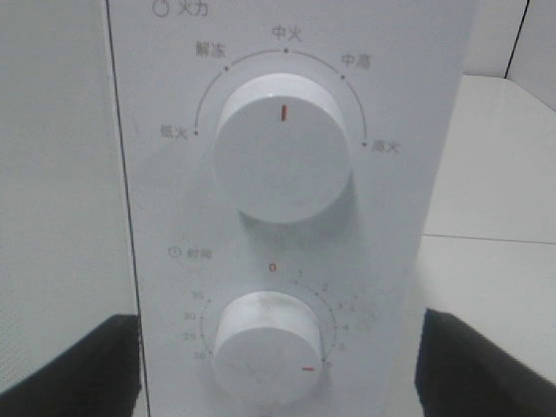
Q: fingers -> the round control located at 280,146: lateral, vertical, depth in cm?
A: 0.1 cm to the right, 4.3 cm up and 2.9 cm forward
